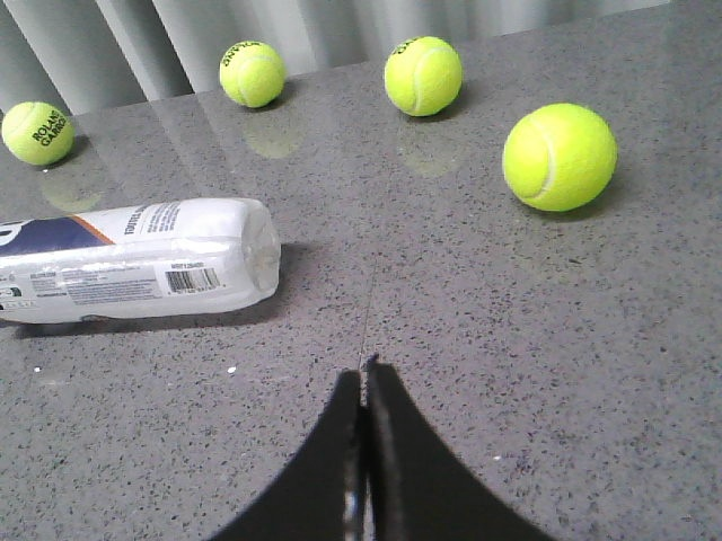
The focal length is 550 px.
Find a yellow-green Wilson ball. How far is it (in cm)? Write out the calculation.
Location: (424, 70)
Endpoints: (424, 36), (424, 115)
Span in the image = 115 - 36 = 79 px
Actual span ≈ 6.4 cm
Distance from the camera = focal length * actual span / span in the image = 550 * 6.4 / 79 = 44.6 cm
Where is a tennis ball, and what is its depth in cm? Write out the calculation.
Location: (560, 151)
Endpoints: (559, 104), (559, 210)
Span in the image = 210 - 104 = 106 px
Actual span ≈ 6.4 cm
Distance from the camera = focal length * actual span / span in the image = 550 * 6.4 / 106 = 33.2 cm
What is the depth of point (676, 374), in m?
0.26
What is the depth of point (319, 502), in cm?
6.9
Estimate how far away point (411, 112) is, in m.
0.49
